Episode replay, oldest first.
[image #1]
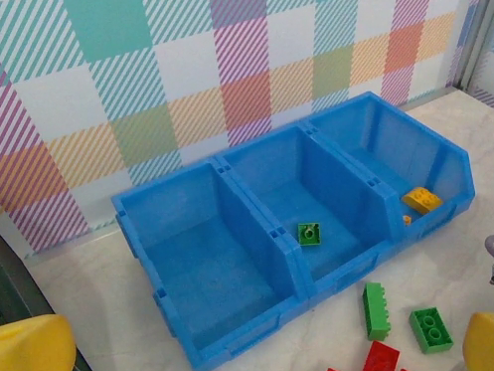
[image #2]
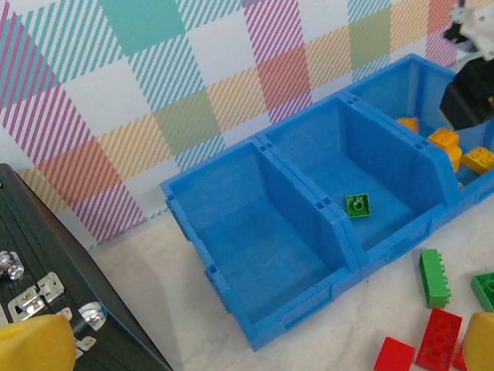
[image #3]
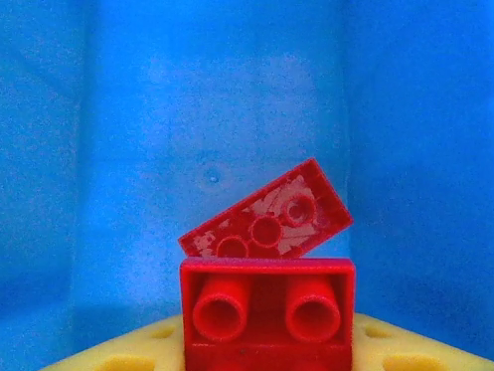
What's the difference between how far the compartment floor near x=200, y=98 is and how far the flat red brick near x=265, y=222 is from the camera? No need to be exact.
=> 0.04 m.
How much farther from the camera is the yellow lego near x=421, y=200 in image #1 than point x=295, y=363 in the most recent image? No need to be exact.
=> 0.53 m.
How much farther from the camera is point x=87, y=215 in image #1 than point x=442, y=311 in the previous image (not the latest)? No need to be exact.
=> 0.22 m.
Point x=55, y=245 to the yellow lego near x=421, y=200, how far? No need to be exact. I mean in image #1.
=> 0.59 m.
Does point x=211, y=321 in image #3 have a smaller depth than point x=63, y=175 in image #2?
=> Yes.
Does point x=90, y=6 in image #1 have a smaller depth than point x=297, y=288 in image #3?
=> No.
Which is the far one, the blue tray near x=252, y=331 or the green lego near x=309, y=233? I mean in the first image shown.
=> The green lego.
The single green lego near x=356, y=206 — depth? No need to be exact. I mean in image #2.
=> 0.56 m.
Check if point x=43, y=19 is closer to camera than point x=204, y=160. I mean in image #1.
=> Yes.
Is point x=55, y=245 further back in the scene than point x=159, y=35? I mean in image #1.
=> Yes.
